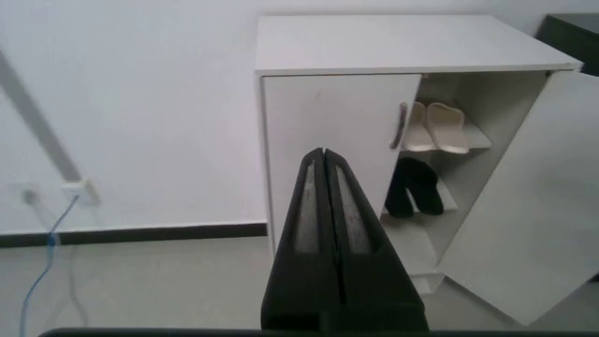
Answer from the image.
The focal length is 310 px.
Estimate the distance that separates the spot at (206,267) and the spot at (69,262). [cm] 41.9
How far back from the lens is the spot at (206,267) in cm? 92.5
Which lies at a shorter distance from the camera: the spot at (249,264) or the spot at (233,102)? spot at (233,102)
